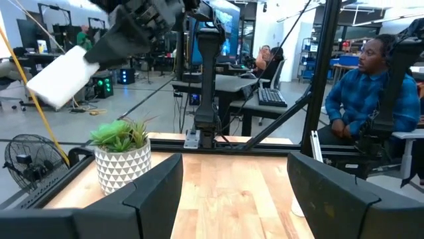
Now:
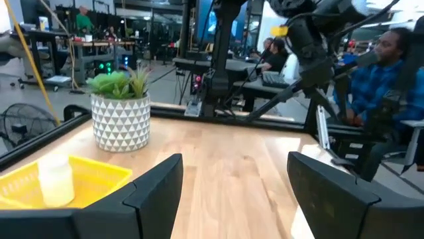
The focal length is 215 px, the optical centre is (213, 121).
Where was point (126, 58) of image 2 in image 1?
[124, 72]
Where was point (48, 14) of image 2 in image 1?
[46, 37]
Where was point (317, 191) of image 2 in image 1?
on the gripper
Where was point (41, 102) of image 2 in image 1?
[43, 124]
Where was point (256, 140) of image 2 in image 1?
[254, 171]
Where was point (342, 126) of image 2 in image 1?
[335, 146]
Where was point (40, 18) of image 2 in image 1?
[38, 41]
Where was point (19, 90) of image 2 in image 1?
[21, 113]
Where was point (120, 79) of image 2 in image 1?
[121, 129]
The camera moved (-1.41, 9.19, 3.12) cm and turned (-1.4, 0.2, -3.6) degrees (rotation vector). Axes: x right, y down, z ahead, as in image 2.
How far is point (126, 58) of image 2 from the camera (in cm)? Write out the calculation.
Same point in image 1: (124, 72)
Lens distortion: small
With the camera's turn undone = (124, 72) rotated by (1.4, -0.2, 3.6) degrees = (126, 61)
Parallax in y = 61 - 58 = 3 px, too small to triangulate
Depth: about 464.8 cm
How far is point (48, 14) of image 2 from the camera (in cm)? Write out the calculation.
Same point in image 1: (46, 37)
Lens distortion: small
With the camera's turn undone = (46, 37) rotated by (1.4, -0.2, 3.6) degrees = (49, 20)
Parallax in y = 20 - 14 = 6 px, too small to triangulate
Depth: about 391.0 cm
